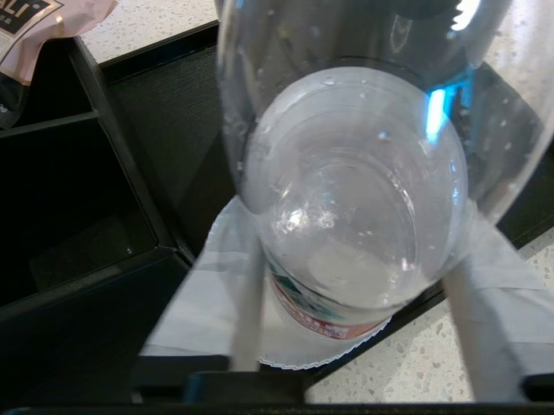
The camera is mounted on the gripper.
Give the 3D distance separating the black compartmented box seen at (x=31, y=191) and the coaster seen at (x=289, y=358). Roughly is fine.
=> 158 mm
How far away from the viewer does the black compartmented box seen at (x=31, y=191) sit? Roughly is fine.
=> 206 mm
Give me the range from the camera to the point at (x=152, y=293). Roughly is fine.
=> 170 mm
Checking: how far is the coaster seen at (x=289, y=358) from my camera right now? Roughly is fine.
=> 180 mm
